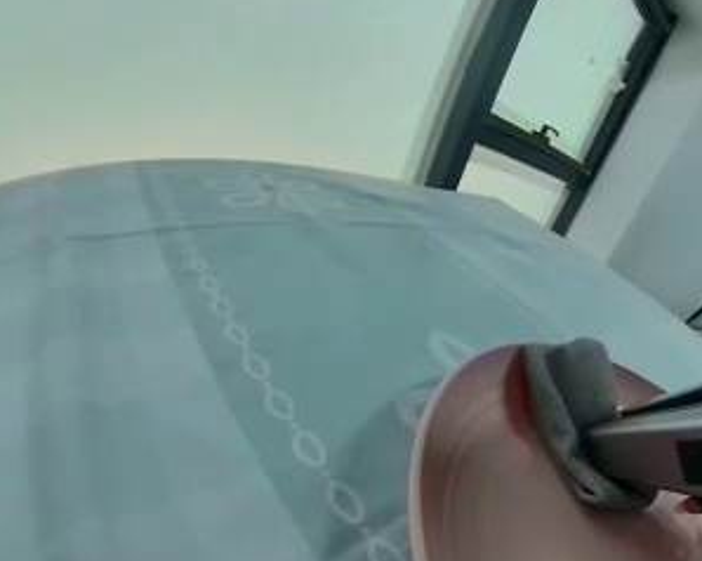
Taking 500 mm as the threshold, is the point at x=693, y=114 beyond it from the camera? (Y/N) Y
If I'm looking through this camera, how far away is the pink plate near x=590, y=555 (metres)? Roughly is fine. 0.10 m
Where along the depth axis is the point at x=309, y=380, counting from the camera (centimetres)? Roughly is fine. 17 cm
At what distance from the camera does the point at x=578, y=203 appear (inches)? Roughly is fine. 61 in
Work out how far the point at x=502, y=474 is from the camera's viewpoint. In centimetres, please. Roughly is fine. 13 cm
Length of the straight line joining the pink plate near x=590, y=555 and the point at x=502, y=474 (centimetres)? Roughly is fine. 6 cm
